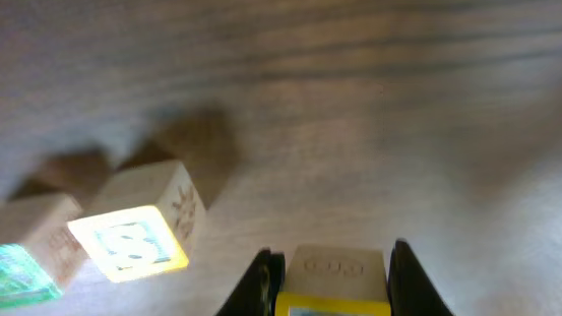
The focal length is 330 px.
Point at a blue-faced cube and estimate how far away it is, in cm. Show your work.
Location: (44, 256)
Opposite edges: (43, 195), (43, 301)
Span in pixels = 301 - 195 = 106 px
Real span ≈ 4.2 cm
Distance from the camera = focal length * real span / span in pixels = 330 * 4.2 / 106 = 13.1 cm
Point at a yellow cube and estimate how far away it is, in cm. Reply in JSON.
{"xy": [134, 234], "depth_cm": 11.5}
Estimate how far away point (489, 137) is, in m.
0.143
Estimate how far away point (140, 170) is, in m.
0.134
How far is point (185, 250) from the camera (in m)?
0.123
